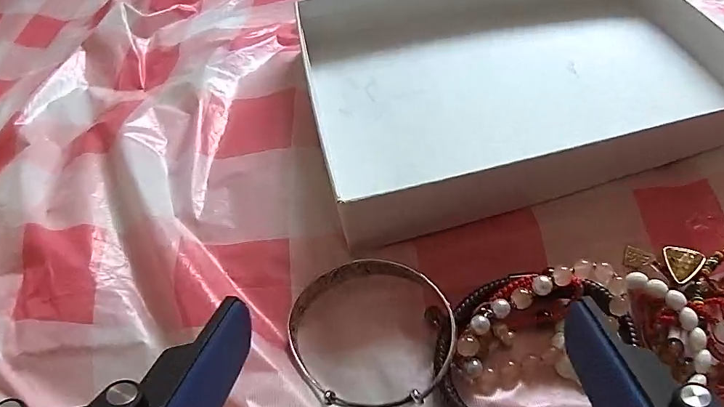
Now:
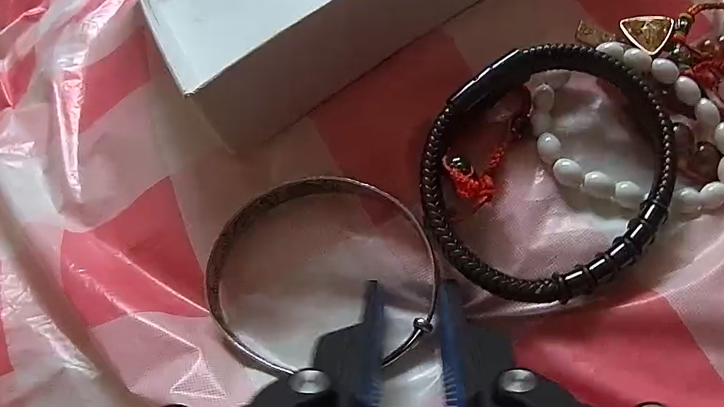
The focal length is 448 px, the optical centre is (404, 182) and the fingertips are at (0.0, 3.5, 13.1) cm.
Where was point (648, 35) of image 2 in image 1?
[681, 265]
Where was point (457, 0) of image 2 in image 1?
[552, 191]
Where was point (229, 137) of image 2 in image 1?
[351, 235]
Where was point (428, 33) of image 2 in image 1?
[520, 209]
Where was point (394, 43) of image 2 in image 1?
[493, 210]
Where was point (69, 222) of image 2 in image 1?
[186, 230]
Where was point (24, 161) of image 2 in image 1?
[156, 157]
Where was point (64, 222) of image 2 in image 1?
[181, 229]
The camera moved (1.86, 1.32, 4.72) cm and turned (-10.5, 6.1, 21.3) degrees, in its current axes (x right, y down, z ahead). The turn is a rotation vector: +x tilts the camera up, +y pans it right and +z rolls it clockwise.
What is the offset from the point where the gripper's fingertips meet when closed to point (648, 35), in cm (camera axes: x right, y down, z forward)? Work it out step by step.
Same point in image 1: (681, 265)
Lens distortion: too large to triangulate
Estimated depth ≈ 14.2 cm
Right of the camera ≈ 9.1 cm
Down from the camera ≈ -5.5 cm
Offset = (right, down, depth) - fingertips = (9.1, -5.5, 14.2) - (0.0, 3.5, 13.1) = (9.1, -9.0, 1.1) cm
Would closing now pinch that exact spot? no
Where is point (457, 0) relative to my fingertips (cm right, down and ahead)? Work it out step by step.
Same point in image 1: (552, 191)
Lens distortion: too large to triangulate
Estimated depth ≈ 15.5 cm
Right of the camera ≈ 2.0 cm
Down from the camera ≈ -6.7 cm
Offset = (right, down, depth) - fingertips = (2.0, -6.7, 15.5) - (0.0, 3.5, 13.1) = (2.0, -10.2, 2.4) cm
Would closing now pinch that exact spot? no
